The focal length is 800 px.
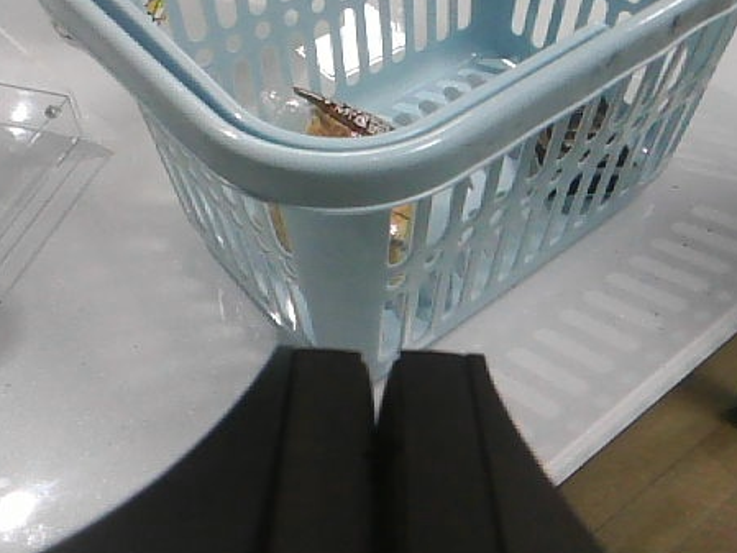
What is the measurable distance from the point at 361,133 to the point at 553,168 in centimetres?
11.3

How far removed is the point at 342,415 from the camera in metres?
0.099

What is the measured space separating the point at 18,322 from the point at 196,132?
0.233 metres

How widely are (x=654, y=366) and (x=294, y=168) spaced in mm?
246

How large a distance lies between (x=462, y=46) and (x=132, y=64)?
320 millimetres

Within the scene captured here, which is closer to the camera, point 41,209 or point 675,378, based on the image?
point 675,378

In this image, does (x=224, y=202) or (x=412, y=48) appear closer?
(x=224, y=202)

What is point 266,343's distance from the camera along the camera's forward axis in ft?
1.377

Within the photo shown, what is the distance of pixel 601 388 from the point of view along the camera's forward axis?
39.9 cm

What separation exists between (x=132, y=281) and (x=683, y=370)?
0.294 metres

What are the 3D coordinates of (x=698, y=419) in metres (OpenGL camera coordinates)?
(0.507, -0.218, -1.254)

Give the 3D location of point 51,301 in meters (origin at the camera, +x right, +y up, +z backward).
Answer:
(-0.171, -0.013, -0.441)

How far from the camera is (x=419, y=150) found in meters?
0.244

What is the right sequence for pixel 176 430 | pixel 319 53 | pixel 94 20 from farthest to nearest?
1. pixel 319 53
2. pixel 176 430
3. pixel 94 20

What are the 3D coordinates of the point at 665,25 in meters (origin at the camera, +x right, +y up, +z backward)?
(0.108, 0.091, -0.288)

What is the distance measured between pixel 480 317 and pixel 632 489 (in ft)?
2.887

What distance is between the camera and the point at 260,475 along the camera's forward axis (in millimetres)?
84

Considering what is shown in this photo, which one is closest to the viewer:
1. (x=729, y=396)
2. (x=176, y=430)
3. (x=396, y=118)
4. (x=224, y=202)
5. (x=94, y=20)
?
(x=94, y=20)

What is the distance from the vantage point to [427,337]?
1.325 feet

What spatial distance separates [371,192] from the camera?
0.808 ft

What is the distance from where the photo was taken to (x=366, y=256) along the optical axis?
11.87 inches

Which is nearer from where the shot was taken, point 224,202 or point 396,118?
point 224,202

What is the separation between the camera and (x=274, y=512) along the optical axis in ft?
0.264
